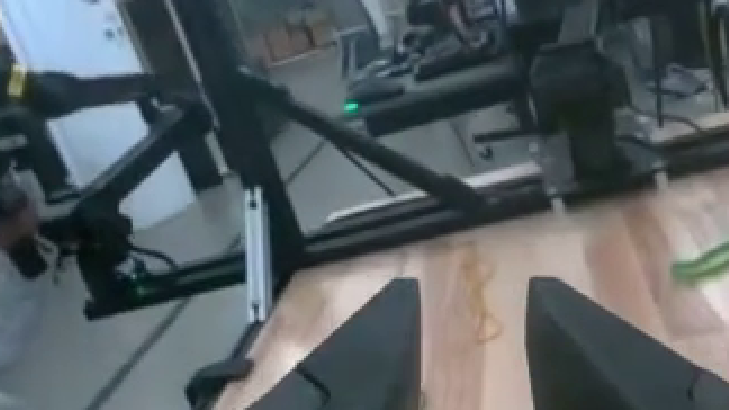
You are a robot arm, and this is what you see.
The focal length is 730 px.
Depth estimate for the spot at pixel x=185, y=282, please.
1. 91.3 centimetres 2. 361.1 centimetres 3. 144.4 centimetres 4. 228.3 centimetres
=> 1.
Does the spot at pixel x=199, y=255 or the spot at pixel x=565, y=59 sit farther from the camera?
1. the spot at pixel x=199, y=255 2. the spot at pixel x=565, y=59
=> 1.
hey which is further back, the spot at pixel x=721, y=233 or the spot at pixel x=327, y=147
1. the spot at pixel x=327, y=147 2. the spot at pixel x=721, y=233
=> 1.
Give me the range from the camera to the spot at pixel x=721, y=116.
1. 49.3 centimetres 2. 83.4 centimetres 3. 141.1 centimetres 4. 238.5 centimetres
=> 2.
Report the depth value at the spot at pixel x=336, y=264.
1. 120.4 centimetres 2. 82.8 centimetres
=> 2.
Give an estimate of the distance between the spot at pixel x=565, y=59 and the spot at pixel x=199, y=255.
1. 22.8 centimetres 2. 79.8 centimetres 3. 34.6 centimetres 4. 52.6 centimetres
=> 4.
